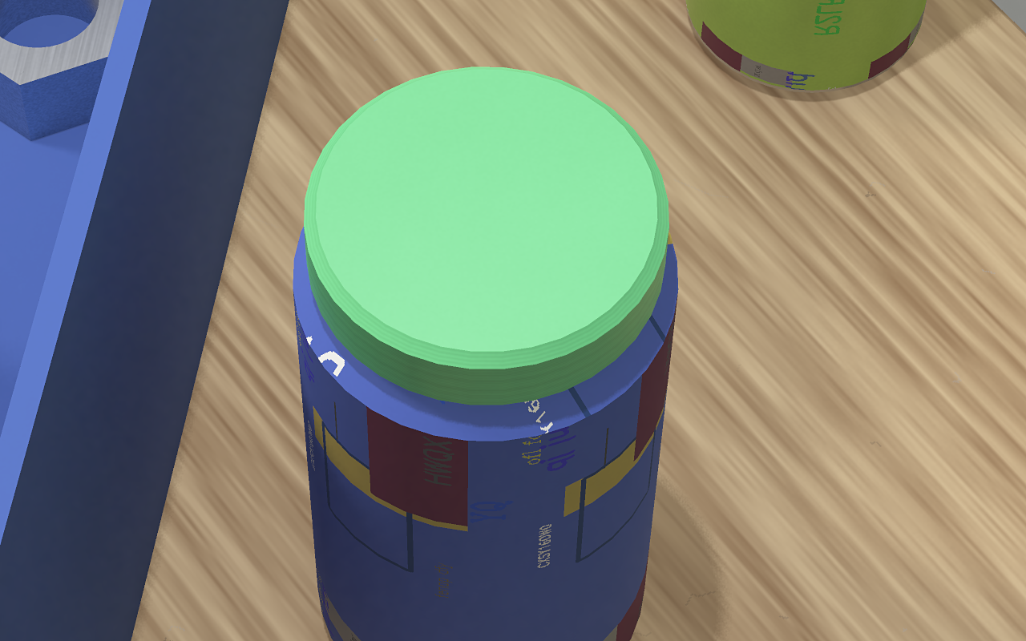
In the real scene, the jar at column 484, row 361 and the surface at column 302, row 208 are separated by 7in, point to point.
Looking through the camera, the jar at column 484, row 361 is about 19in away.
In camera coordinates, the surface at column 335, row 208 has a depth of 19in.
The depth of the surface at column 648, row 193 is 20in.
